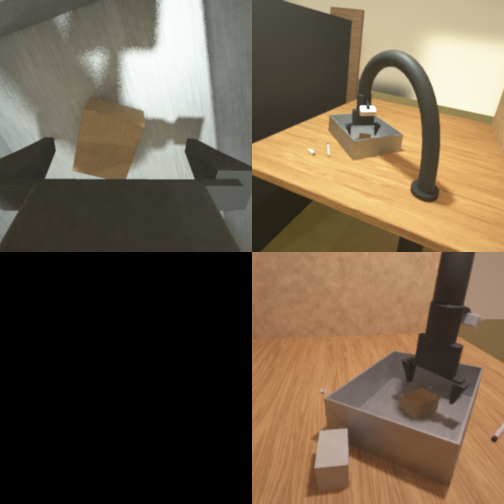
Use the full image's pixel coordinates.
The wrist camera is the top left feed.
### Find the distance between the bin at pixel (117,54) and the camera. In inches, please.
6.4 inches.

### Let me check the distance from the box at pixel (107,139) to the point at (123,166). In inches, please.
1.3 inches.

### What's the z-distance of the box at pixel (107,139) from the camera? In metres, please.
0.166 metres.

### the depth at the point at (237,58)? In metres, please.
0.113 metres.

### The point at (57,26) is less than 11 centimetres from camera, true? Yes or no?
No.

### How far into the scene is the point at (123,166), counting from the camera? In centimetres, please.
17.8 centimetres.

